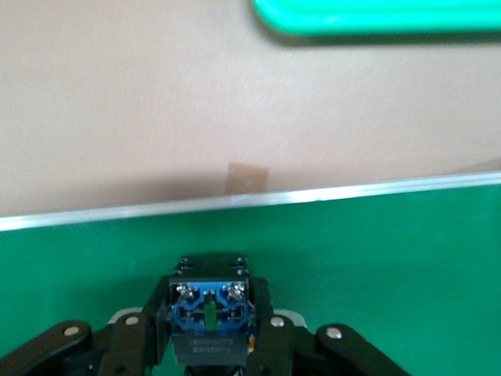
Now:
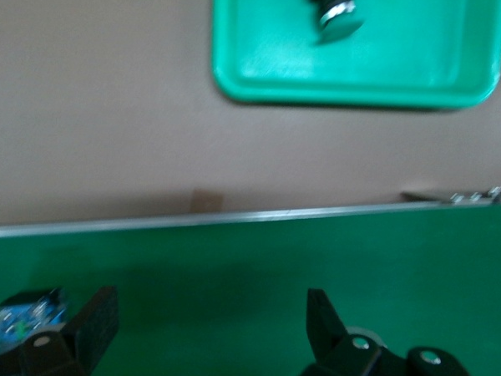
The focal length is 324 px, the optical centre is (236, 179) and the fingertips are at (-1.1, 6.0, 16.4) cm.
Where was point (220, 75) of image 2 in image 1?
[262, 2]
